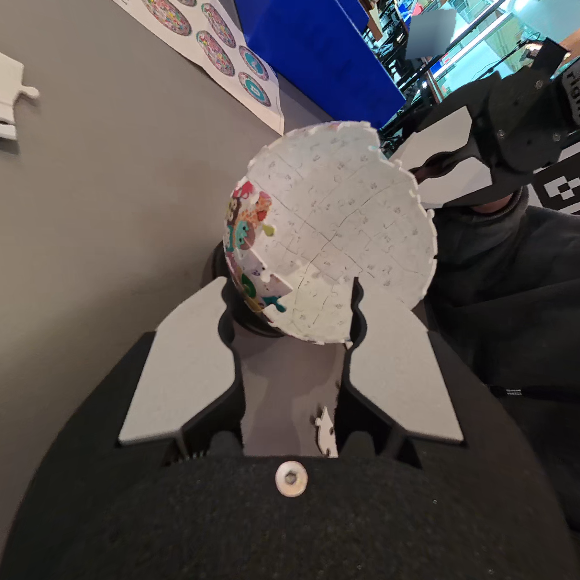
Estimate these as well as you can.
Q1. Has the spot at (x=228, y=3) got more than 680 mm of space between it and the camera?
A. No
B. Yes
A1. A

Q2. Quick one: the spot at (x=396, y=200) nearer the lens than the spot at (x=557, y=413)?
A. No
B. Yes
A2. B

Q3. Next: the spot at (x=284, y=42) or the spot at (x=102, y=48), which is closer to the camera?
A. the spot at (x=102, y=48)
B. the spot at (x=284, y=42)
A3. A

Q4. Find which of the spot at (x=373, y=159) and the spot at (x=53, y=223) lies farther from the camera.
A. the spot at (x=53, y=223)
B. the spot at (x=373, y=159)
A4. B

Q5. How far apart, point to point, are the spot at (x=373, y=159) and the spot at (x=228, y=3)?
A. 259 mm
B. 809 mm
C. 553 mm
D. 378 mm
A5. D

